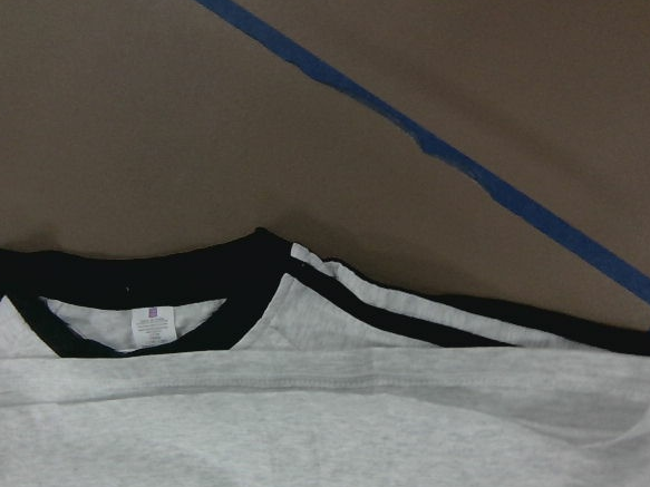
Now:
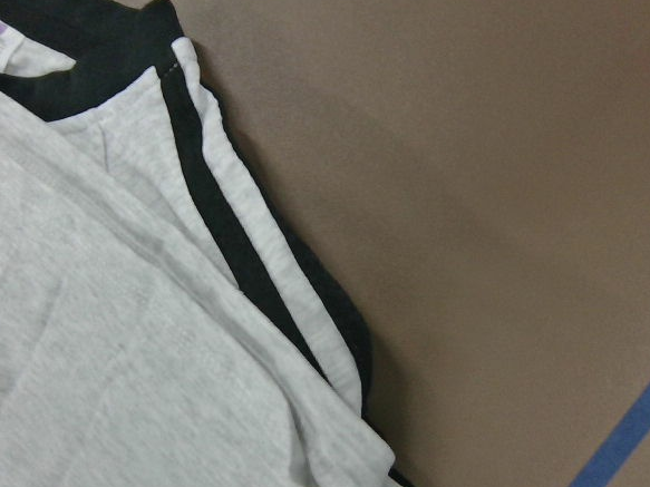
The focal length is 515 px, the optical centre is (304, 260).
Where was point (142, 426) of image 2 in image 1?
out of view
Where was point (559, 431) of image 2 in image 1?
out of view
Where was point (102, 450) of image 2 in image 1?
out of view
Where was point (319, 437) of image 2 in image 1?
out of view
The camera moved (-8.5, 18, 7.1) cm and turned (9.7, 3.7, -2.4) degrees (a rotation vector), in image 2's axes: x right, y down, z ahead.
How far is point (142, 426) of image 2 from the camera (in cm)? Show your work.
Same point in image 1: out of view, so can't triangulate
Depth by eye: about 20.5 cm
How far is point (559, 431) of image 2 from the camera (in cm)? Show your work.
Same point in image 1: out of view, so can't triangulate
Depth by eye: about 18.9 cm
